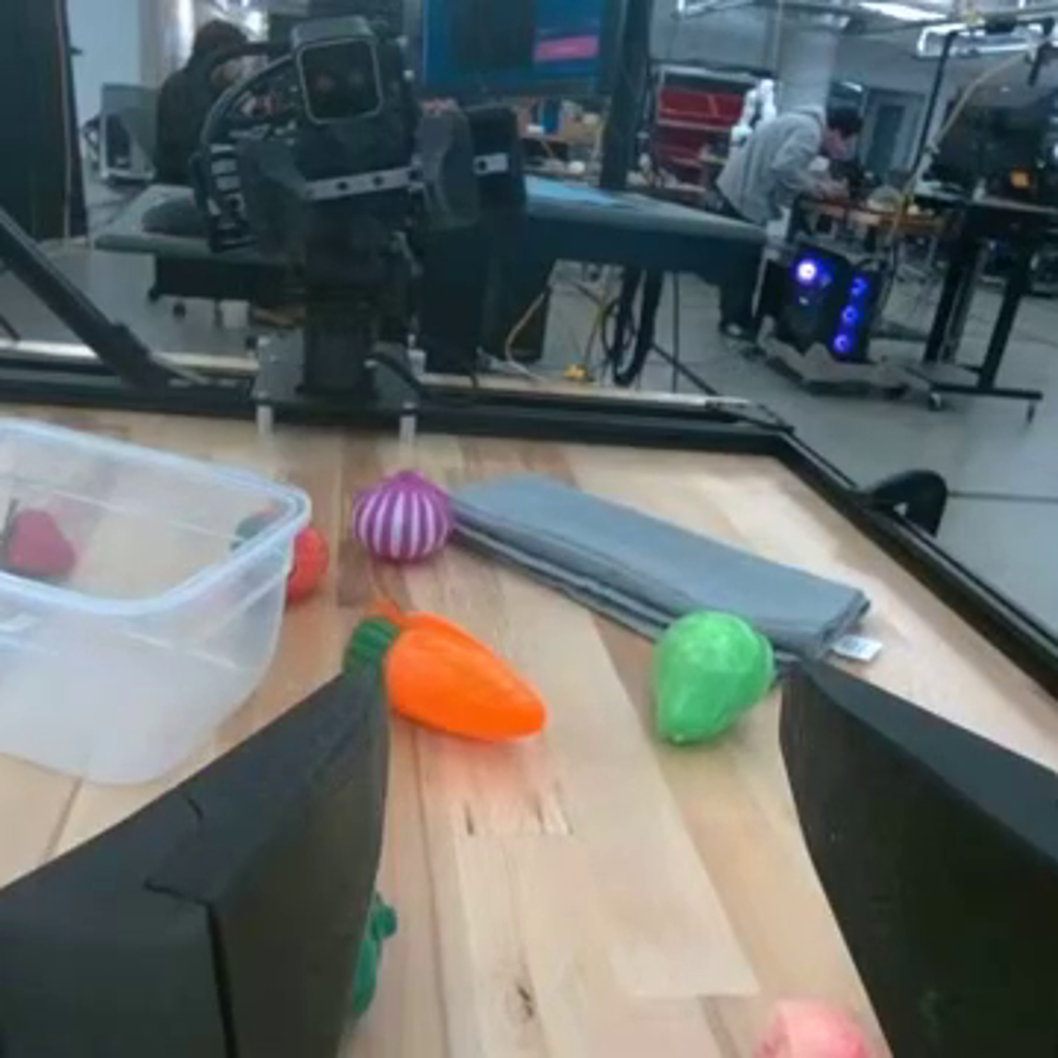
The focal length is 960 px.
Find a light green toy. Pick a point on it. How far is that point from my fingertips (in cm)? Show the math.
Where the fingertips would meet: pixel (589, 699), depth: about 10.9 cm
Light green toy: pixel (712, 662), depth: about 39.8 cm
Ahead = object depth - fingertip depth = 39.8 - 10.9 = 28.9 cm
Right of the fingertips: about 8.0 cm
Down from the fingertips: about 3.4 cm
Total distance = sqrt(ahead^2 + right^2 + down^2) = sqrt(28.9^2 + 8.0^2 + 3.4^2) = 30.2 cm
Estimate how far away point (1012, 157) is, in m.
4.17
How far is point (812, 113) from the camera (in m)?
4.04
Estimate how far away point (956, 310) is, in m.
4.67
